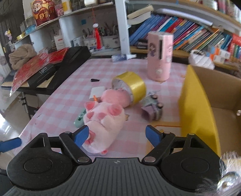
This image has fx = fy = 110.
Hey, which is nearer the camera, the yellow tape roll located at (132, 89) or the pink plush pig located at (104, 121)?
The pink plush pig
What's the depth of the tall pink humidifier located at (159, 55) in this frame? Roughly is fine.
31 cm
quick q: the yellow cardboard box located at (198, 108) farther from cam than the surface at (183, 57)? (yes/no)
No
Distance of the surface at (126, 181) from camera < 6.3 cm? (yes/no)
Yes
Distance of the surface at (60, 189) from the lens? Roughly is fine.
3 cm
